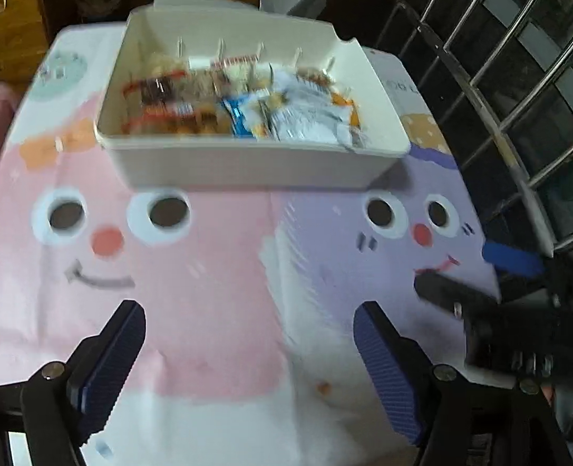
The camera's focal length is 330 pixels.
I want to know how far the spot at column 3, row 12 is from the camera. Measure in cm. Somewhere near 63.8 centimetres.
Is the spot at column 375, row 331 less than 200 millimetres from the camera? yes
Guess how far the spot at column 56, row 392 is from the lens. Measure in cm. About 6.2 centimetres.
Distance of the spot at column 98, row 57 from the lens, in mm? Looks like 385 millimetres.
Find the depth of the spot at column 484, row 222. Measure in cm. About 54.6 centimetres.
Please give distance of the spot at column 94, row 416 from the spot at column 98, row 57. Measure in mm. Approximately 509 millimetres.
